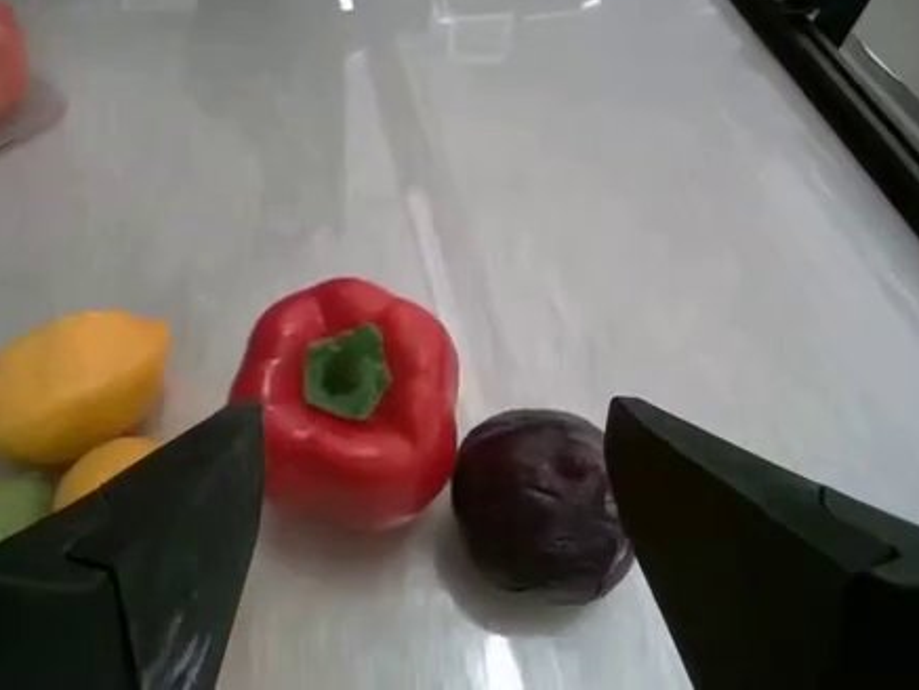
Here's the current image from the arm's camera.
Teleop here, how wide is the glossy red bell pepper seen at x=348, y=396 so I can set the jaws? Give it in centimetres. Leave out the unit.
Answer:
6.7
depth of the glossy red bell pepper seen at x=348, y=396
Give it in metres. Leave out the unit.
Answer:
0.205
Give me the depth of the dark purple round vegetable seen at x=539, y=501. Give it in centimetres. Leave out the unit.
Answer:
20.8
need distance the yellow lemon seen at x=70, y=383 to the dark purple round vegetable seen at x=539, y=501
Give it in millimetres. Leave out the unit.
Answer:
159
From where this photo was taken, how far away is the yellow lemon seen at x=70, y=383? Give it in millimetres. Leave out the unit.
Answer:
234
